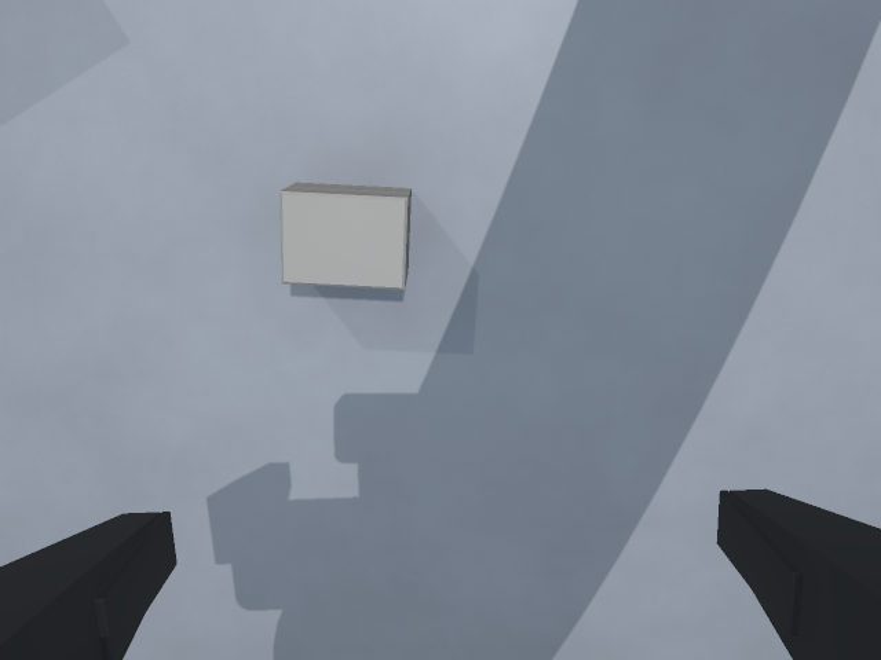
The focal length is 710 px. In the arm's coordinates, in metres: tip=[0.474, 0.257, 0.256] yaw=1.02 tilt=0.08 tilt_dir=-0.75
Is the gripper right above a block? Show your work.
Block: pixel (344, 235)
Where the gripper would land: (444, 281)
Error right in the picture ≈ -0.036 m
Error up in the picture ≈ 0.027 m
Picture right, in the arm's axes = (cos(yaw), sin(yaw)) = (cos(1.02), sin(1.02)) = (0.523, 0.852)
Picture up, in the arm's axes = (-sin(yaw), cos(yaw)) = (-0.852, 0.523)
Move = error right × picture right + error up × picture up = -0.036 × (0.523, 0.852) + 0.027 × (-0.852, 0.523) = (-0.042, -0.017) m
Target = tip + move = (0.474, 0.257) + (-0.042, -0.017) = (0.432, 0.240) m
Length of the move = √((-0.042)² + (-0.017)²) = 0.045 m
Lined up (within 0.02 m)? 0.045 ≥ 0.02, so no
